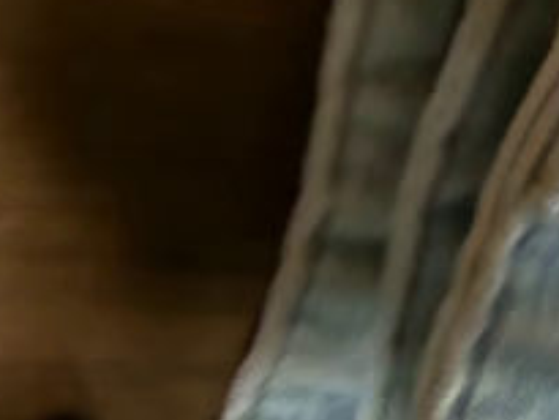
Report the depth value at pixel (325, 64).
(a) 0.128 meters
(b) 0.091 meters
(b) 0.091 meters

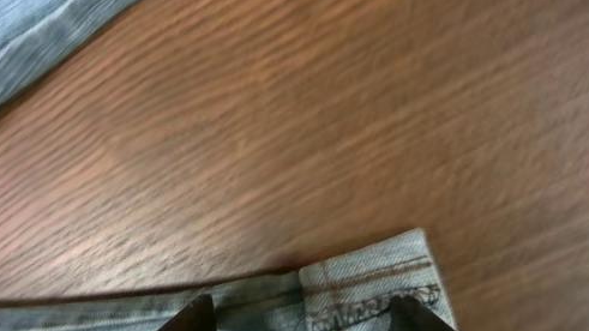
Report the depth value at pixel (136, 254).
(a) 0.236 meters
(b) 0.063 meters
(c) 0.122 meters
(c) 0.122 meters

